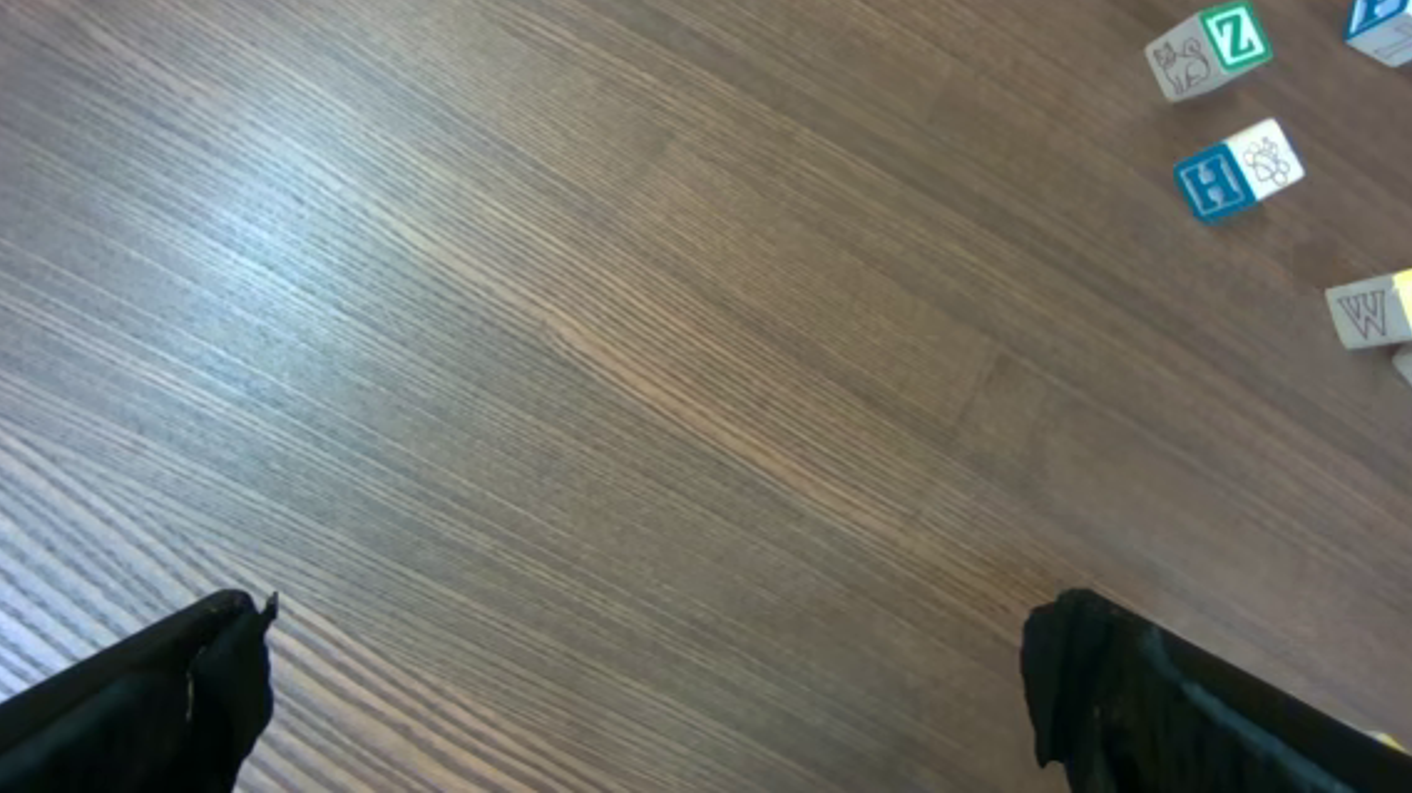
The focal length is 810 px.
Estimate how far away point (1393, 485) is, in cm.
36.5
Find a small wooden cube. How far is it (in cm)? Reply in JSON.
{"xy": [1211, 48], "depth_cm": 35.5}
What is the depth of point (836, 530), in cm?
31.2
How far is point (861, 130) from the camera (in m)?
0.346
